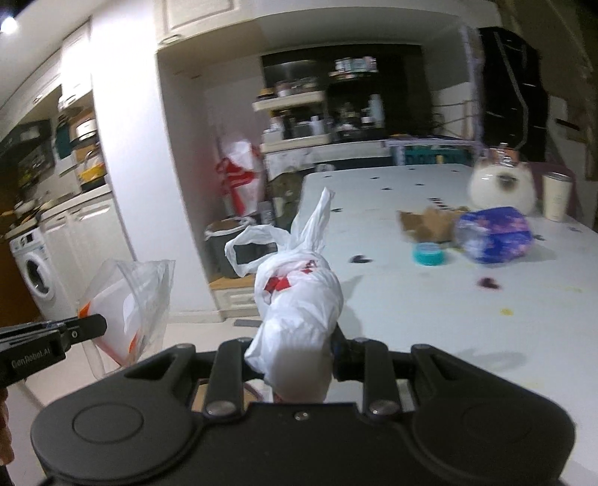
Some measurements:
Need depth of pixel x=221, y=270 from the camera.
143.5 cm
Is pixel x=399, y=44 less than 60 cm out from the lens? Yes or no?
no
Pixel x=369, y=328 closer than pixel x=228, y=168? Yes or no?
yes
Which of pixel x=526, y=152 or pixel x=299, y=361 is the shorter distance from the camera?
pixel x=299, y=361
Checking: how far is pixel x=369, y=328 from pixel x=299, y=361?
20.2 cm
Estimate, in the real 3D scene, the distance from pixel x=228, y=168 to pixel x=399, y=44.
121.7 cm
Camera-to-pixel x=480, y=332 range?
23.9 cm
